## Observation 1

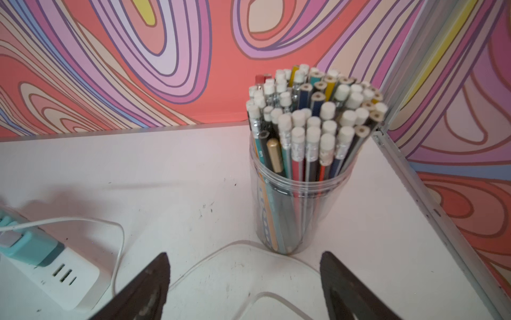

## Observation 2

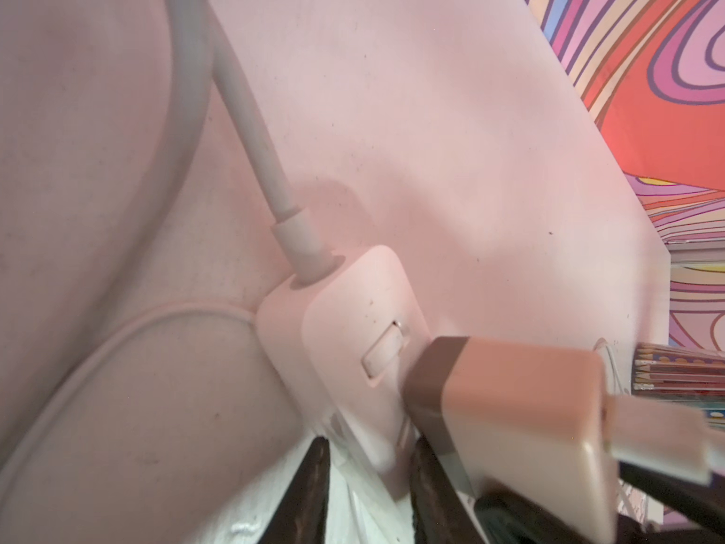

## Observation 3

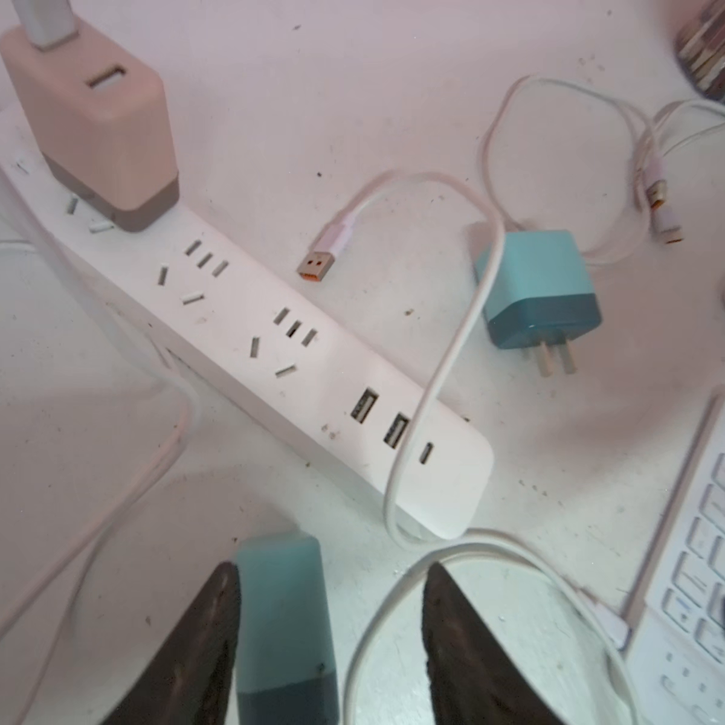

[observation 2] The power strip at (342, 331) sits 9 centimetres from the camera.
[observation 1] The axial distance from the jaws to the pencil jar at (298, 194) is 4 centimetres.
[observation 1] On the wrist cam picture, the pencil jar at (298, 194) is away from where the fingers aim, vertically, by 1 centimetre up.
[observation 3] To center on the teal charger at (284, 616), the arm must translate left.
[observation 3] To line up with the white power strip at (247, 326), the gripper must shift left.
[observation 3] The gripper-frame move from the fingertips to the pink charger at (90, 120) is 7 centimetres to the left, 9 centimetres up and 6 centimetres forward.
